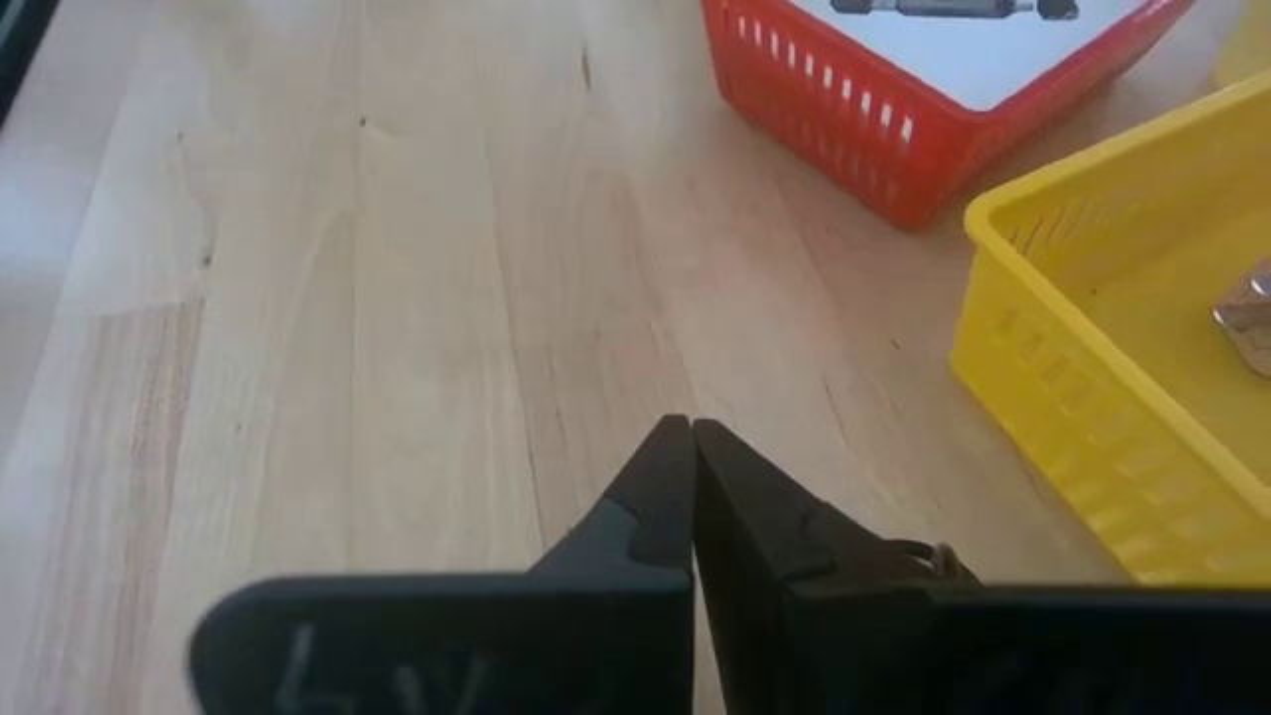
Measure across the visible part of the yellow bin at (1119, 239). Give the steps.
Real size ≈ 9.5 cm
Opposite edges: (1111, 140), (1111, 549)
Size in the image = 549 - 140 = 409 px
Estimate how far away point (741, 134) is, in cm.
24.4
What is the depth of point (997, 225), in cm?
14.2
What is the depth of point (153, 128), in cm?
26.2
